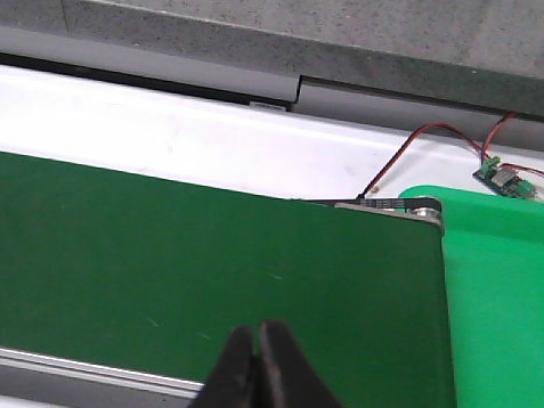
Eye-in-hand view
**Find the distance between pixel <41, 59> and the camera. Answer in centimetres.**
~58.1 cm

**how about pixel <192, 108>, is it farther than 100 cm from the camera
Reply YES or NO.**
NO

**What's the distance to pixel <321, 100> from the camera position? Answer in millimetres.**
~573 mm

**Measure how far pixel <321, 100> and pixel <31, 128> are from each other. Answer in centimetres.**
~28.1 cm

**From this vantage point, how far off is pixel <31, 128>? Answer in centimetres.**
~52.0 cm

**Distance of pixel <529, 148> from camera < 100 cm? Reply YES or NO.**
YES

